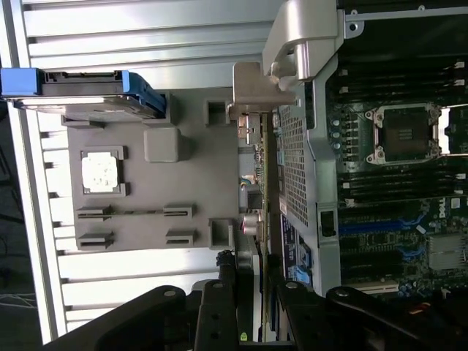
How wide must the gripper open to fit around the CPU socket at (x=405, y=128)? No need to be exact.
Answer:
8 cm
